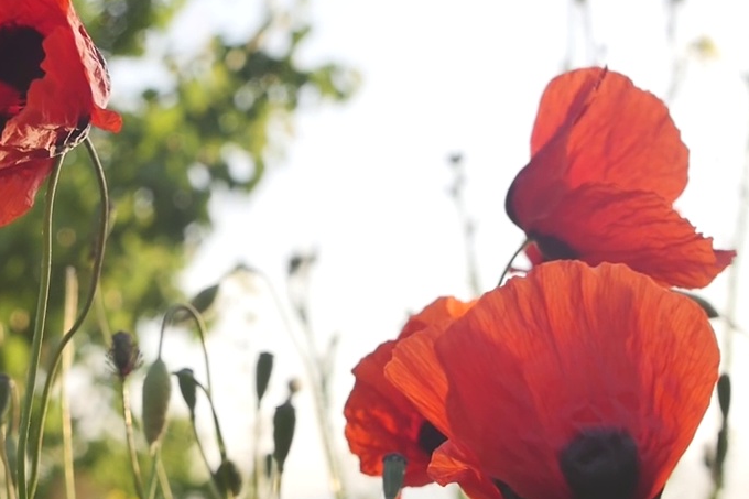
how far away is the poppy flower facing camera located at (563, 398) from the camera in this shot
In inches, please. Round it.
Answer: ~17 inches.
